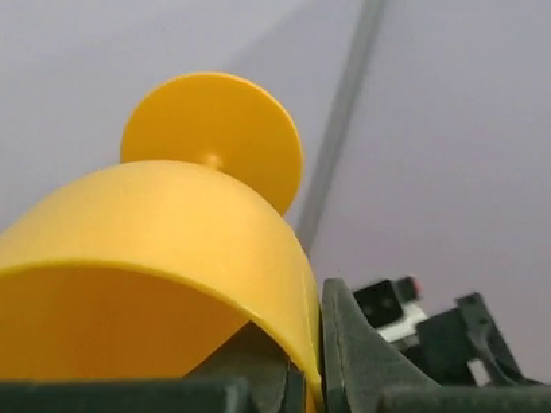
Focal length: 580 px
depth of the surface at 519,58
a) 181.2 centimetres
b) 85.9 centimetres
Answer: b)
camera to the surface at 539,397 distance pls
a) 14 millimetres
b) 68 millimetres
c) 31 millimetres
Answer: c)
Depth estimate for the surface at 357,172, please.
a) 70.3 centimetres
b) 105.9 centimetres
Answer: b)
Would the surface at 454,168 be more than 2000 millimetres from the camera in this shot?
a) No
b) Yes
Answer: a)
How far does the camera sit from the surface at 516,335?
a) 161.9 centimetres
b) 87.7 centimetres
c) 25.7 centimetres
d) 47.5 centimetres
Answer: b)
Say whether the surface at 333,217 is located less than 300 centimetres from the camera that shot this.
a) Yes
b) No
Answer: a)
